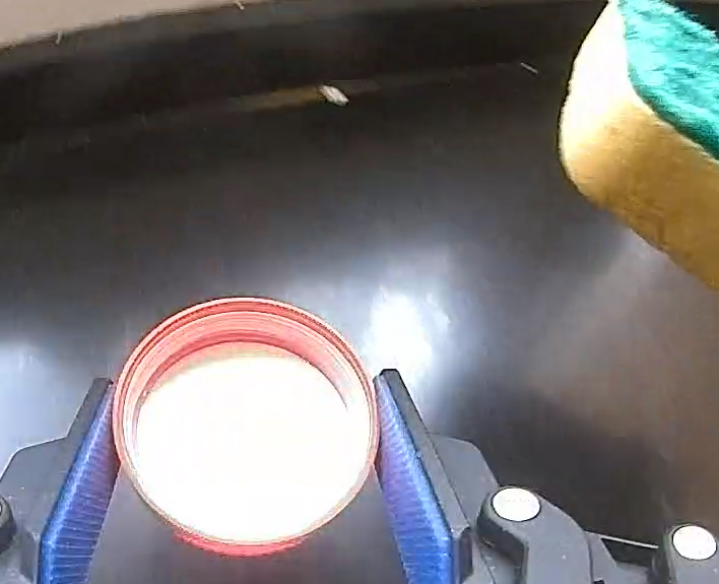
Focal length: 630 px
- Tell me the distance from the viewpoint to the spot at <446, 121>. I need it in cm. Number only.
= 28.8
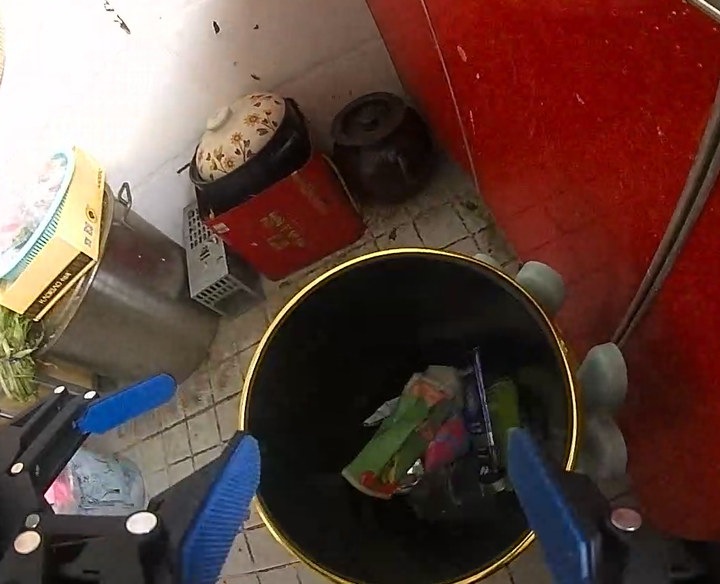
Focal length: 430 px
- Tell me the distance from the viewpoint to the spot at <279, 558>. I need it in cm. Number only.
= 72.4
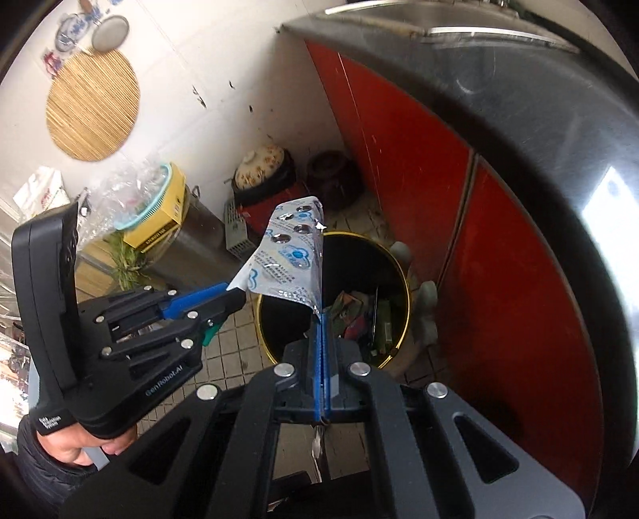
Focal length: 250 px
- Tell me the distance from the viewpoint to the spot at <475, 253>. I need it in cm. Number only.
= 24.6
